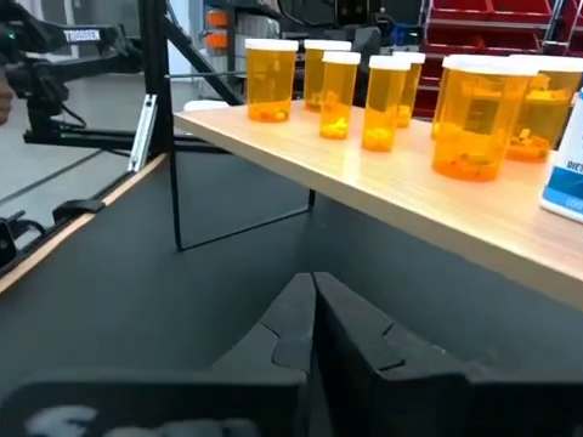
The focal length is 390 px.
The surface at column 269, row 98 is how far from the camera, in millimetres? Digits only. Answer: 342
Tell me if the surface at column 103, row 317 is nearer to the camera than 700 mm. Answer: Yes.
i need the depth for the surface at column 105, row 202
I need it in millimetres. Digits only. Answer: 524
650 mm: is the surface at column 193, row 308 farther than that from the camera? Answer: No.
Tell me which of the surface at column 294, row 55 and the surface at column 340, row 214 sits nearer to the lens. Answer: surface at column 294, row 55
dist the surface at column 269, row 98 to the surface at column 193, row 308, in millimetres? Digits only. Answer: 193
Estimate how far from the lens the surface at column 309, row 20 is. I need it in millimetres. Digits only. Answer: 578
